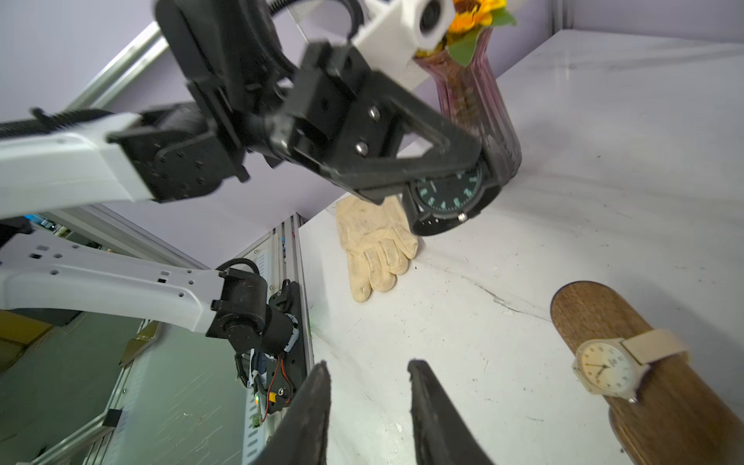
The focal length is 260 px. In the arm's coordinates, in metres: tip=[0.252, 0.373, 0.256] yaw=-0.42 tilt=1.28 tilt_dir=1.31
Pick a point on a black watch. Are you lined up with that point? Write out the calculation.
Black watch: pixel (448, 195)
Going straight down, the gripper lands at: (485, 454)
Error right in the picture ≈ 0.044 m (measured in the arm's xy plane; from this camera angle, the point appears left of the landing spot)
Error up in the picture ≈ 0.088 m
Picture right, in the arm's axes = (cos(yaw), sin(yaw)) = (cos(-0.42), sin(-0.42)) = (0.913, -0.408)
Picture up, in the arm's axes = (-sin(yaw), cos(yaw)) = (0.408, 0.913)
Move = error right × picture right + error up × picture up = 0.044 × (0.913, -0.408) + 0.088 × (0.408, 0.913) = (0.076, 0.062) m
New position = tip + move = (0.252, 0.373) + (0.076, 0.062) = (0.328, 0.435) m
Length of the move = √(0.076² + 0.062²) = 0.098 m
Lined up (within 0.02 m)? 0.098 ≥ 0.02, so no
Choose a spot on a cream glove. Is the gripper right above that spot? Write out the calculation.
Cream glove: pixel (374, 245)
Going straight down, the gripper lands at: (485, 454)
Error right in the picture ≈ -0.104 m
Error up in the picture ≈ 0.268 m
Picture right, in the arm's axes = (cos(yaw), sin(yaw)) = (cos(-0.42), sin(-0.42)) = (0.913, -0.408)
Picture up, in the arm's axes = (-sin(yaw), cos(yaw)) = (0.408, 0.913)
Move = error right × picture right + error up × picture up = -0.104 × (0.913, -0.408) + 0.268 × (0.408, 0.913) = (0.014, 0.287) m
New position = tip + move = (0.252, 0.373) + (0.014, 0.287) = (0.266, 0.660) m
Length of the move = √(0.014² + 0.287²) = 0.287 m
Lined up (within 0.02 m)? 0.287 ≥ 0.02, so no
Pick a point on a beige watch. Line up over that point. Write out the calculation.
Beige watch: pixel (608, 368)
Going straight down, the gripper lands at: (485, 454)
Error right in the picture ≈ 0.102 m
Error up in the picture ≈ 0.028 m
Picture right, in the arm's axes = (cos(yaw), sin(yaw)) = (cos(-0.42), sin(-0.42)) = (0.913, -0.408)
Picture up, in the arm's axes = (-sin(yaw), cos(yaw)) = (0.408, 0.913)
Move = error right × picture right + error up × picture up = 0.102 × (0.913, -0.408) + 0.028 × (0.408, 0.913) = (0.105, -0.016) m
New position = tip + move = (0.252, 0.373) + (0.105, -0.016) = (0.357, 0.357) m
Length of the move = √(0.105² + (-0.016)²) = 0.106 m
Lined up before the move (within 0.02 m)? 0.106 ≥ 0.02, so no
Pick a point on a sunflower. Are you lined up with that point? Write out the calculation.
Sunflower: pixel (468, 19)
Going straight down, the gripper lands at: (485, 454)
Error right in the picture ≈ 0.107 m (measured in the arm's xy plane; from this camera angle, the point appears left of the landing spot)
Error up in the picture ≈ 0.266 m
Picture right, in the arm's axes = (cos(yaw), sin(yaw)) = (cos(-0.42), sin(-0.42)) = (0.913, -0.408)
Picture up, in the arm's axes = (-sin(yaw), cos(yaw)) = (0.408, 0.913)
Move = error right × picture right + error up × picture up = 0.107 × (0.913, -0.408) + 0.266 × (0.408, 0.913) = (0.206, 0.199) m
New position = tip + move = (0.252, 0.373) + (0.206, 0.199) = (0.458, 0.572) m
Length of the move = √(0.206² + 0.199²) = 0.286 m
Lined up (within 0.02 m)? 0.286 ≥ 0.02, so no
